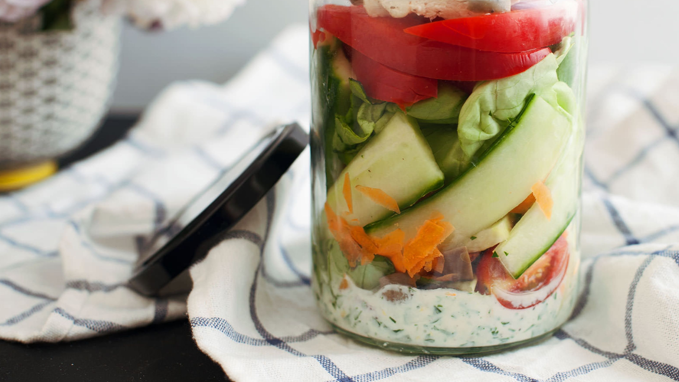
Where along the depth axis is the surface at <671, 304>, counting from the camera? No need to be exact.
approximately 0.42 m
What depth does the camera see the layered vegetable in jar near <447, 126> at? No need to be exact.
approximately 0.39 m
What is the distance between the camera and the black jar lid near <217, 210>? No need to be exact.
approximately 0.43 m
